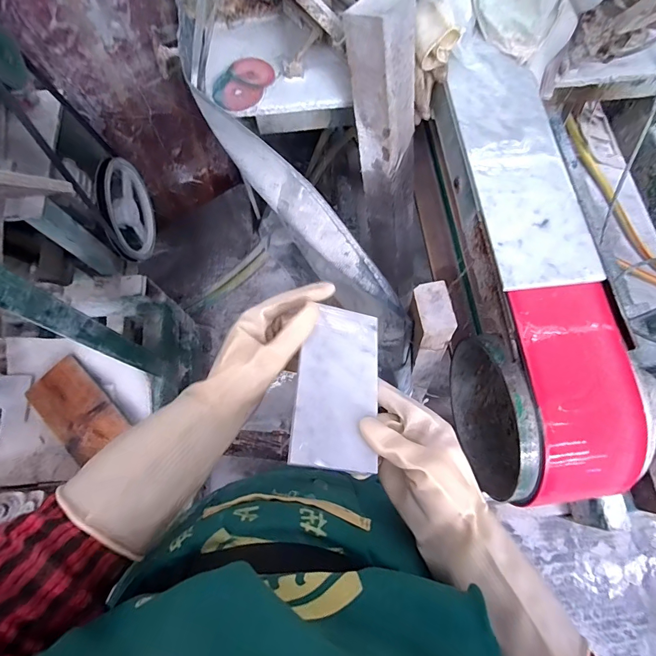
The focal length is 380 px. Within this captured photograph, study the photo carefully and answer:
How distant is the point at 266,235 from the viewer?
1405 mm

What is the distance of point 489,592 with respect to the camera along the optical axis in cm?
28.6

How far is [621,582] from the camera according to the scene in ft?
3.91

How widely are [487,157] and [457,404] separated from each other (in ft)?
1.51

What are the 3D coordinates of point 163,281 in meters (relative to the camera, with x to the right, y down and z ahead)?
(-0.613, -0.171, 1.411)

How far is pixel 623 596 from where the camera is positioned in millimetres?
1174

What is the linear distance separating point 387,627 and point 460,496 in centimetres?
13.0

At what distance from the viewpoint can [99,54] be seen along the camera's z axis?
0.86 m

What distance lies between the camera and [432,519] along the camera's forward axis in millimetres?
315

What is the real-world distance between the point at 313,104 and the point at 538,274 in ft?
1.74

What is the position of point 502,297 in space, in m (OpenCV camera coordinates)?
(0.248, -0.044, 0.540)

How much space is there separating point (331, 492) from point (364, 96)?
2.099 ft

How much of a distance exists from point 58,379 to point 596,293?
103.6 cm

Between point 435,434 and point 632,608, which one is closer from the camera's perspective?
point 435,434

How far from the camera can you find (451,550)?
12.22 inches

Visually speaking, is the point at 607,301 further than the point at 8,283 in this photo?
Yes

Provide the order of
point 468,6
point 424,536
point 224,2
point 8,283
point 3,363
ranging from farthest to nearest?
point 3,363 → point 224,2 → point 468,6 → point 8,283 → point 424,536

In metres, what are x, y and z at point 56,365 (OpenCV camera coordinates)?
(-0.619, 0.085, 0.863)

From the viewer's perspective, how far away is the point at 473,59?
65.4 centimetres

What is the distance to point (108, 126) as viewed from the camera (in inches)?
39.58

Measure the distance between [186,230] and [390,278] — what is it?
89.6 centimetres

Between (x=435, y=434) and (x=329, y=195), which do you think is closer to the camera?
(x=435, y=434)

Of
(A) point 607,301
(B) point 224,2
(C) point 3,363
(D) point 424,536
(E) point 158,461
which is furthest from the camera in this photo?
(C) point 3,363
